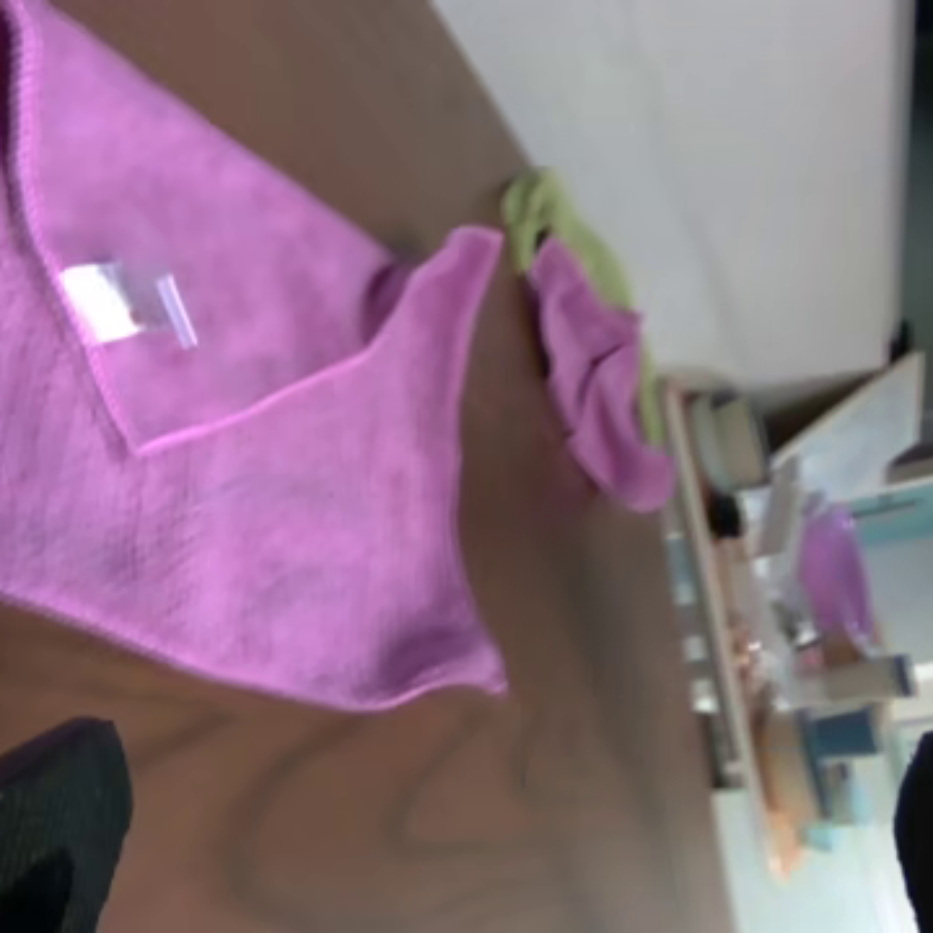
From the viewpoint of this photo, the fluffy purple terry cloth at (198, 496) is 26 centimetres away.
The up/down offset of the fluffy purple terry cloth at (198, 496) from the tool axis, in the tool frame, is 5 centimetres down.
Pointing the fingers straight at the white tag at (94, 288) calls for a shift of 12 centimetres to the left and 1 centimetre up.
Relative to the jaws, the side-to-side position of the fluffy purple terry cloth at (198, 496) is 10 centimetres to the left.
